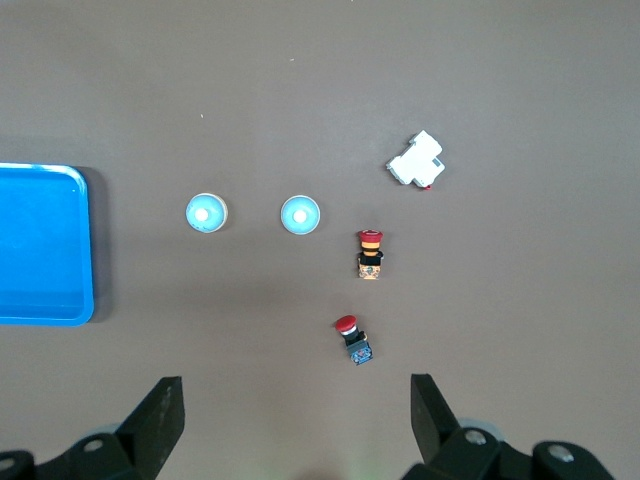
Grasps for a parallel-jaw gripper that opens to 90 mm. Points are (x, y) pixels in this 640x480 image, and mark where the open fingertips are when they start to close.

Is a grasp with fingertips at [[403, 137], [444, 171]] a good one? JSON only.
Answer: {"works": true}

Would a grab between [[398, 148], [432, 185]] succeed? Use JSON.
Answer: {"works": true}

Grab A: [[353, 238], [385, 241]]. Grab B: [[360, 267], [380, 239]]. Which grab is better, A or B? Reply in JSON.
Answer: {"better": "A", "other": "too_narrow"}

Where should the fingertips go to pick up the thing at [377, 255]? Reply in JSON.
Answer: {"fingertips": [[353, 253], [387, 253]]}

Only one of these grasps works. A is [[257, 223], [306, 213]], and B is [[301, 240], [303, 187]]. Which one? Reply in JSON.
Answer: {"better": "B", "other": "finger_hits_object"}

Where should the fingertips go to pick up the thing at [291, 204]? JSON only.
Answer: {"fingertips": [[279, 203], [323, 225]]}

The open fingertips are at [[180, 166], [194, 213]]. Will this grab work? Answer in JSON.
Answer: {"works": false, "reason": "finger_hits_object"}

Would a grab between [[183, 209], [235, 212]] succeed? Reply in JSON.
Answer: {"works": true}

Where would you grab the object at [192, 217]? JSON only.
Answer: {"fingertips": [[201, 188], [218, 235]]}

